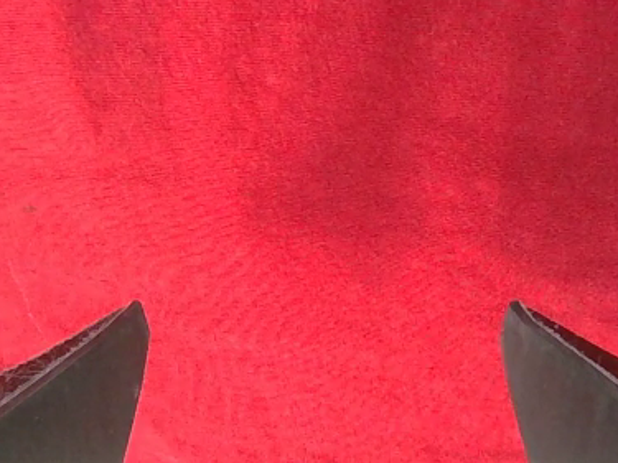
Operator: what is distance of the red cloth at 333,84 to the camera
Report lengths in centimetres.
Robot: Estimated at 15.3 centimetres.
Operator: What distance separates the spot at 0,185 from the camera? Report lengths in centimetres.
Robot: Around 19.5 centimetres.
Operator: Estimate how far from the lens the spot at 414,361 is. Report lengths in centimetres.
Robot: 18.5 centimetres.
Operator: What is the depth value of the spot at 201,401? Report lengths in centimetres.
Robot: Approximately 21.1 centimetres.
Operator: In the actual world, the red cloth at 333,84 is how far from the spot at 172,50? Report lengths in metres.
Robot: roughly 0.042 metres
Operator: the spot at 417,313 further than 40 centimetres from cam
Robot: No.
